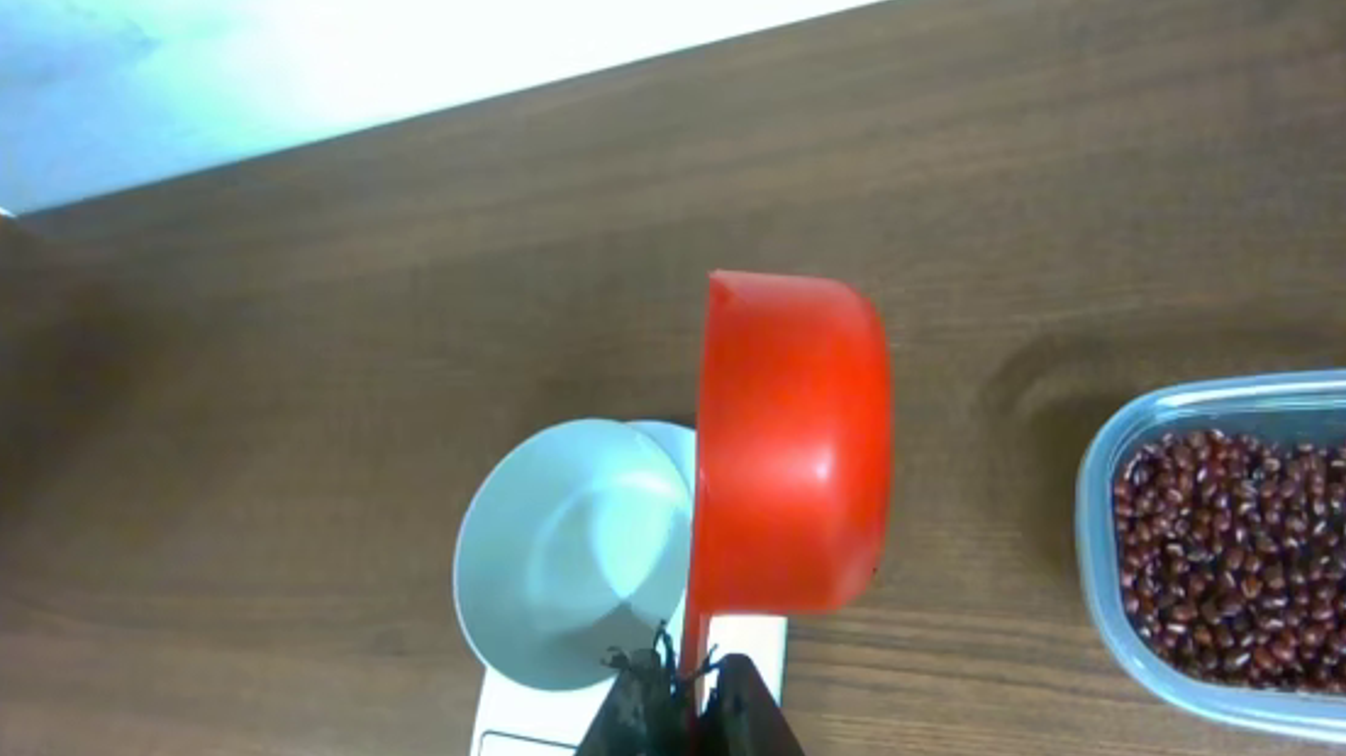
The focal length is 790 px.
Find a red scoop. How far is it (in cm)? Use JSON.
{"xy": [788, 442], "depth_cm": 9.2}
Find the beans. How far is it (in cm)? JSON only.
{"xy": [1308, 564], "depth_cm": 27.1}
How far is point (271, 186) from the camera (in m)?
0.69
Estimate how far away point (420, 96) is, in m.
0.64
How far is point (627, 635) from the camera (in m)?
0.36
